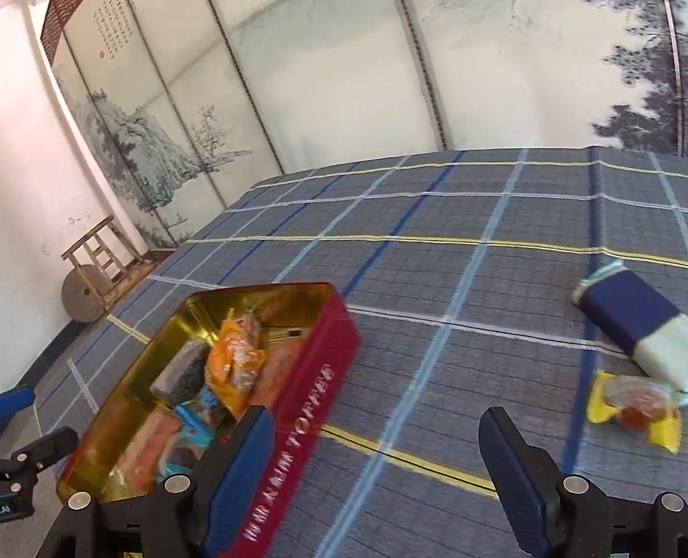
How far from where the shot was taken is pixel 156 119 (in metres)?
1.240

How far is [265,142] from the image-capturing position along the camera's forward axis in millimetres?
992

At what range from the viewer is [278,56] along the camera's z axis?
771mm

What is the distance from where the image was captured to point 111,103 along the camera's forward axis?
1.260 meters

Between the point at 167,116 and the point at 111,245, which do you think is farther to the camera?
the point at 111,245

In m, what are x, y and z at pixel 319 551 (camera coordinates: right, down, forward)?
(-0.016, 0.141, 0.150)

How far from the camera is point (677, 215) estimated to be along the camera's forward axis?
250 mm

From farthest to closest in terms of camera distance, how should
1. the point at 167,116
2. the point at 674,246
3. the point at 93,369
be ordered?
the point at 167,116
the point at 93,369
the point at 674,246

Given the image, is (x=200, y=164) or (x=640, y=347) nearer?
(x=640, y=347)

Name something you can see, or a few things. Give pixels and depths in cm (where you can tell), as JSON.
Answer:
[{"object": "small yellow-wrapped snack", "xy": [636, 403], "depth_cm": 12.7}, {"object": "toffee tin", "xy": [279, 412]}]

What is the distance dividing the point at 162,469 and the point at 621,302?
0.330m

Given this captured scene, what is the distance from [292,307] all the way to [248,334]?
0.044 meters

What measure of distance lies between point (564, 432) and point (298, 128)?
2.998ft

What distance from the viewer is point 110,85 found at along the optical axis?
1193 mm

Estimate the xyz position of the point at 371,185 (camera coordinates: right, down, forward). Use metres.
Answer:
(0.040, -0.143, 0.544)

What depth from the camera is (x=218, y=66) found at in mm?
892

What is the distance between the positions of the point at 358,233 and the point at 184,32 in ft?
3.300

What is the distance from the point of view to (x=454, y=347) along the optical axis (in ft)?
0.771
